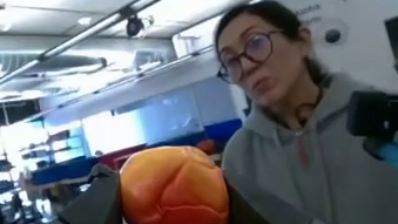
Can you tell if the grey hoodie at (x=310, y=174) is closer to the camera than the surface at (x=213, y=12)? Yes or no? Yes.
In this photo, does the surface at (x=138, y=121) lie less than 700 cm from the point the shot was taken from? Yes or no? Yes.
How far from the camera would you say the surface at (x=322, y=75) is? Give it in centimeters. 72.2 cm.
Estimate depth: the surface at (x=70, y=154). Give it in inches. 182.3 in.
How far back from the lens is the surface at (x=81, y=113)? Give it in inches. 190.6 in.
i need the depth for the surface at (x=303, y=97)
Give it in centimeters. 68.2 cm.
